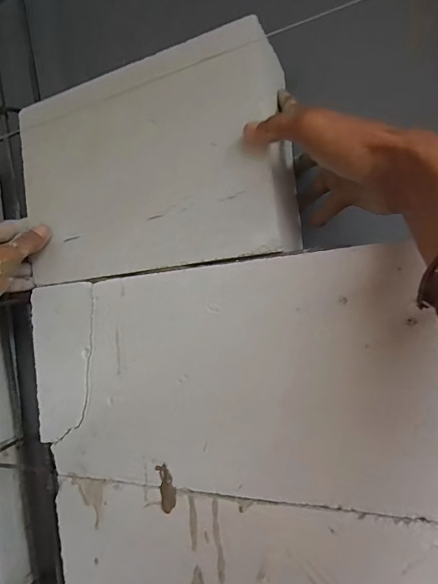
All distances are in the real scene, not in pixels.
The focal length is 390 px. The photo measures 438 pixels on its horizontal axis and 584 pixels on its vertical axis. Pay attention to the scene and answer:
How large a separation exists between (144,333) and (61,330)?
0.107 metres

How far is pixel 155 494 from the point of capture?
1.225 feet

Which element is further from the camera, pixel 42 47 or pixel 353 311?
pixel 42 47

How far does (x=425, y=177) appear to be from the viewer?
223mm

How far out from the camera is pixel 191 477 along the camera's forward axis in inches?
14.09

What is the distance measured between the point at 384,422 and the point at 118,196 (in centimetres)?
31.1

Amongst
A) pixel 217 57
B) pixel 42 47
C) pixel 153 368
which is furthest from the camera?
pixel 42 47

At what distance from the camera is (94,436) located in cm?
40.6

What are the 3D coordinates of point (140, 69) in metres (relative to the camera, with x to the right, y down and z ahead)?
(-0.073, -0.209, 0.365)

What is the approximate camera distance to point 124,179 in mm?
384

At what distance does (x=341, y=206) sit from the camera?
0.344 m

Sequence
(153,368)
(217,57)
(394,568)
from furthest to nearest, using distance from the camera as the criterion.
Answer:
(153,368)
(217,57)
(394,568)

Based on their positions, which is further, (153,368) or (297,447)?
(153,368)

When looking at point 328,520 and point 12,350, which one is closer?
point 328,520

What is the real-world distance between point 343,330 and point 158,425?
197 millimetres

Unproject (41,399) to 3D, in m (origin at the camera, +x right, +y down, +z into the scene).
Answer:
(-0.194, 0.117, 0.427)

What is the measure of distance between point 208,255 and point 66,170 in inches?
7.56

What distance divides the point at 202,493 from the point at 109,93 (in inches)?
15.27

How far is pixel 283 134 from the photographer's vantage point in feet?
0.920

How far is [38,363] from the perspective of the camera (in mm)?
431

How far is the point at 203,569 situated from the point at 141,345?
209 mm

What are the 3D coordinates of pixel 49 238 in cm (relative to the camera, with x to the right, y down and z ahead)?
(-18.1, -5.7, 41.7)

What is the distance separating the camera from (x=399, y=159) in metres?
0.238
